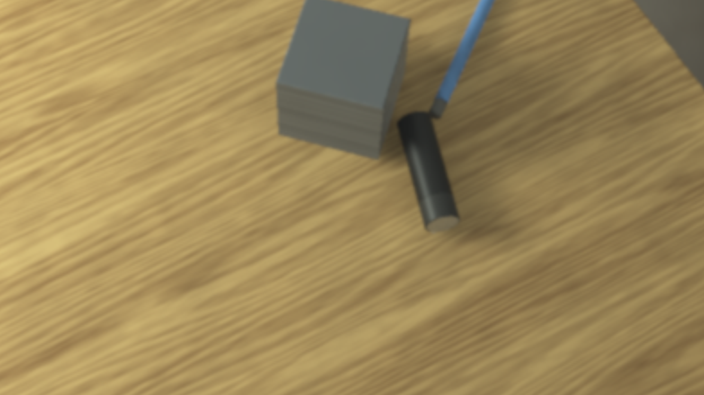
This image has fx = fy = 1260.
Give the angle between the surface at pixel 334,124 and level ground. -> 90 degrees.
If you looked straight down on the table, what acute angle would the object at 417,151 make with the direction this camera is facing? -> 16 degrees.
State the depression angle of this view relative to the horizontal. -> 64 degrees.
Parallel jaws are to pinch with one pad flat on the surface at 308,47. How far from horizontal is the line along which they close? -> 90 degrees.
